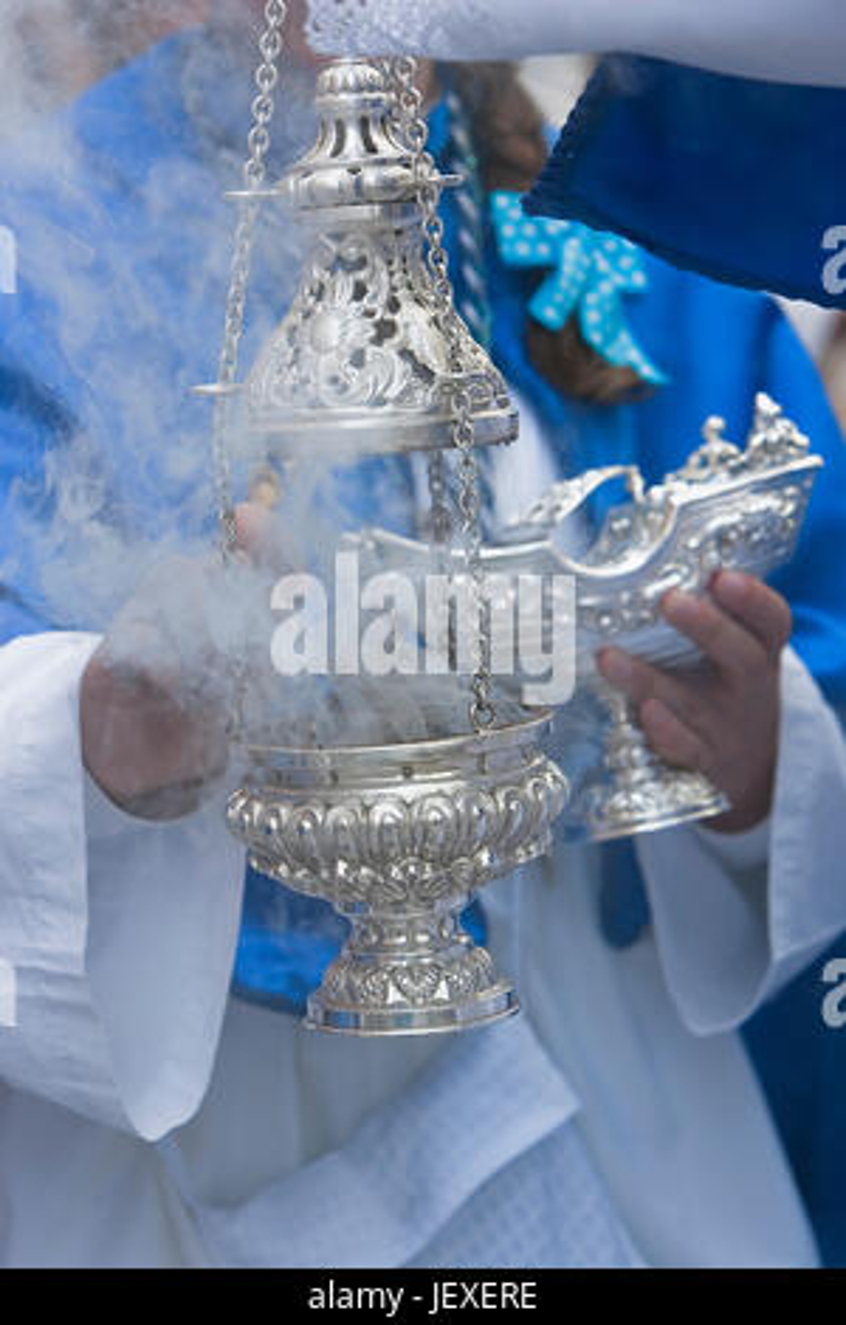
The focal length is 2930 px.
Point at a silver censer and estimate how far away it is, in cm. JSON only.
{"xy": [348, 407], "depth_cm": 101.7}
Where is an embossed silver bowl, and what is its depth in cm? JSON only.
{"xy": [404, 864], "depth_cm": 102.3}
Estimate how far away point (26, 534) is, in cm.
127.4
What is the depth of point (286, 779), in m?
1.036
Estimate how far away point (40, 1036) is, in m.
1.297
